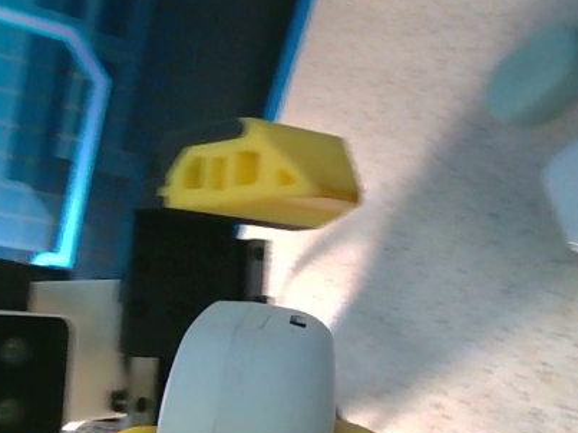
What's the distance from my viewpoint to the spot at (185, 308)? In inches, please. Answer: Somewhere near 7.8 in.
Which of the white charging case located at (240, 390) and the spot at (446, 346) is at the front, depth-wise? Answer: The white charging case located at (240, 390) sits closer.
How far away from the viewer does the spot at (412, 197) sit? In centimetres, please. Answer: About 43.0 cm from the camera.
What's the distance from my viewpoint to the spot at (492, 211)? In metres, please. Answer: It's about 0.358 m away.
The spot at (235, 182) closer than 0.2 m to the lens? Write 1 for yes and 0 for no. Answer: 1
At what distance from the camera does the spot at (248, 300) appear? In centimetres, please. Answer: The depth is 21.5 cm.
